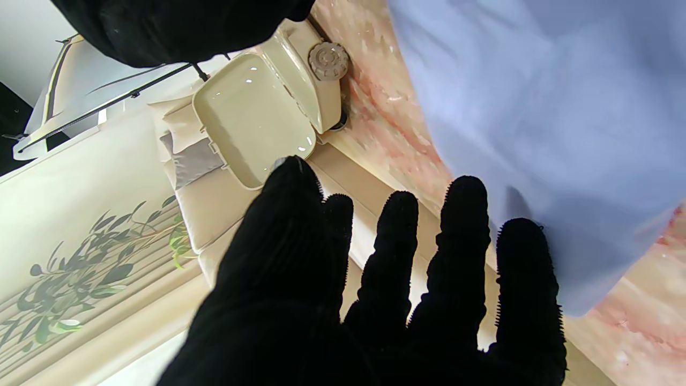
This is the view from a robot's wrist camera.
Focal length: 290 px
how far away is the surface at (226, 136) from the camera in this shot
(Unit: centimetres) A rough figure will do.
63 centimetres

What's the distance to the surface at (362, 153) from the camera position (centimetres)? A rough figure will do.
58 centimetres

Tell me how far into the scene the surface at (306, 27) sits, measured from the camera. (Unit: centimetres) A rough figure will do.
42 centimetres

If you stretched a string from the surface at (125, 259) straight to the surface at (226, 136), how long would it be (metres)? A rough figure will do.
0.31 metres

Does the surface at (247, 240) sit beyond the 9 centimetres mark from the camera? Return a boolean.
False

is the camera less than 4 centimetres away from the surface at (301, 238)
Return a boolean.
False

